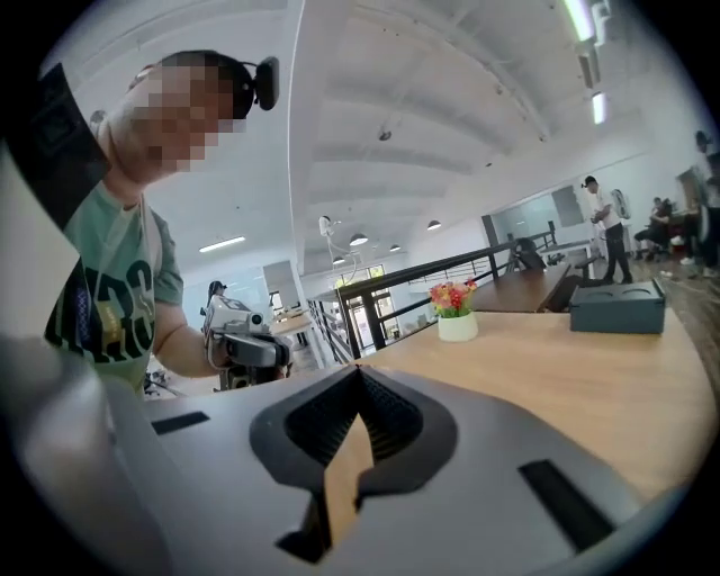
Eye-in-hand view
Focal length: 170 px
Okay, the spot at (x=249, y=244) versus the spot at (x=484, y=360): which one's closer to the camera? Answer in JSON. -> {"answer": "spot at (x=484, y=360)"}
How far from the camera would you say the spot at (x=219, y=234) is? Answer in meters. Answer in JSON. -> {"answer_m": 4.03}
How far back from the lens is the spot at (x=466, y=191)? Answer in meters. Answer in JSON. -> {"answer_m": 5.14}
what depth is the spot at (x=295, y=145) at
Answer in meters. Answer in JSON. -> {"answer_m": 1.03}
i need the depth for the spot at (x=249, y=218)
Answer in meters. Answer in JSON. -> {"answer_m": 3.99}
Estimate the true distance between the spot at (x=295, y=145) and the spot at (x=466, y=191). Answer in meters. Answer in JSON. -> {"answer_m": 6.36}
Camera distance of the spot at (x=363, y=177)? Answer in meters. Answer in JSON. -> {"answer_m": 3.83}
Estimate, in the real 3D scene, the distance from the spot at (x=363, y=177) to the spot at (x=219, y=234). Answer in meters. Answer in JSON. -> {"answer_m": 4.40}
